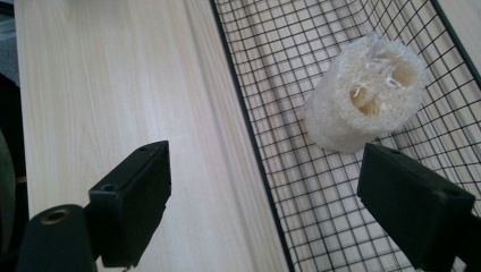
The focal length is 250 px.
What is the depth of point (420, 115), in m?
0.224
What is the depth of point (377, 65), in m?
0.153
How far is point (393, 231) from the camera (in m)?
0.078
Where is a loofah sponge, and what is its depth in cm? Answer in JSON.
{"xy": [364, 99], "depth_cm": 15.5}
